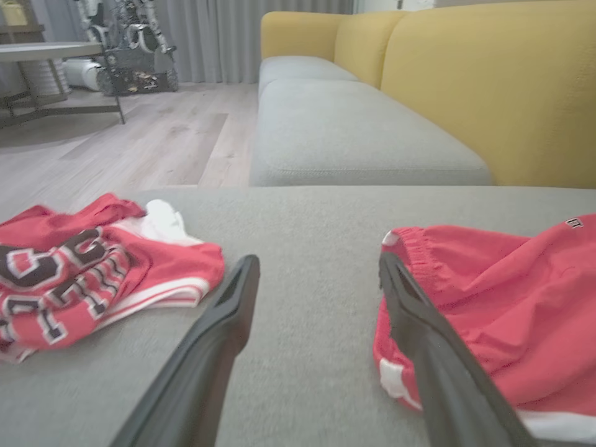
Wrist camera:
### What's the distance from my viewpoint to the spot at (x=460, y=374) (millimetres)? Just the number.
59

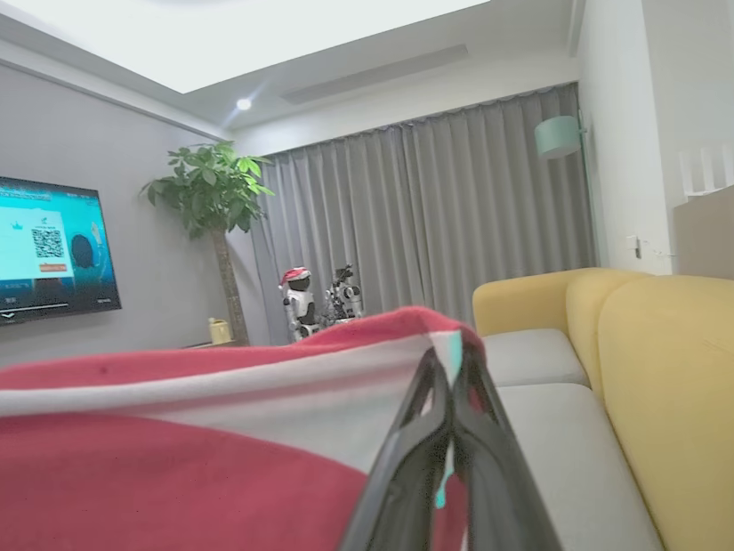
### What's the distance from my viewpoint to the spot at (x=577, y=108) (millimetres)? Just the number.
3418

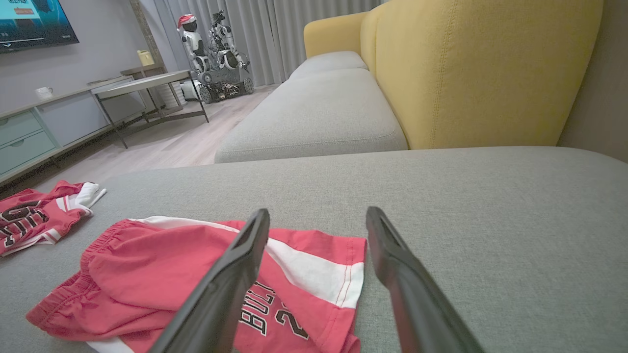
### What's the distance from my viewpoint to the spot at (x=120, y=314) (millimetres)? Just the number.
213

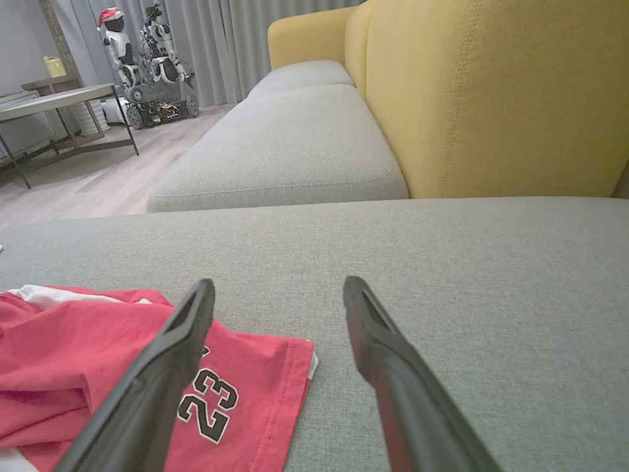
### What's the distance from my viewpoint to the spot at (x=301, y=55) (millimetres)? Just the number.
2678

